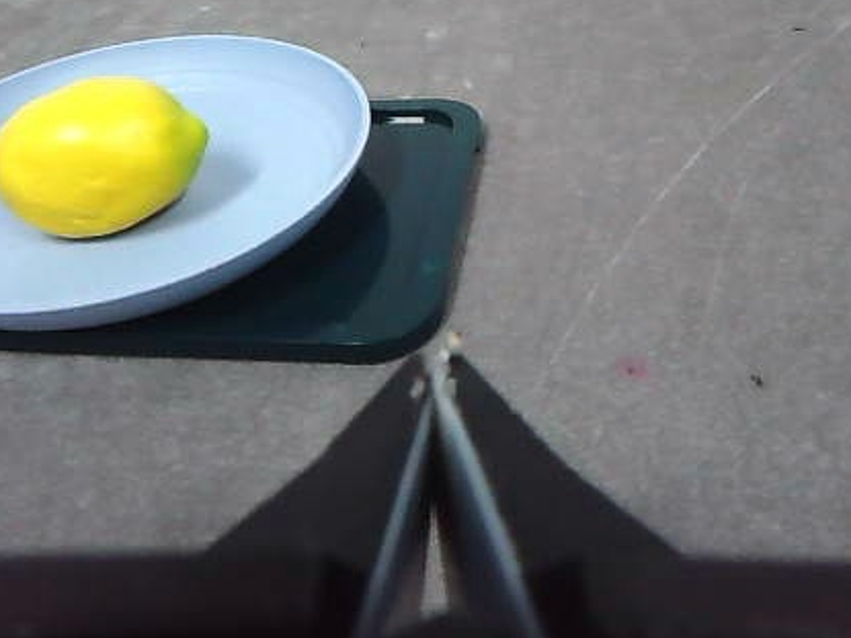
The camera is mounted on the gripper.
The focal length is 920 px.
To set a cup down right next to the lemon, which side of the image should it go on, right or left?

left

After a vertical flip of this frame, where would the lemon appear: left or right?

left

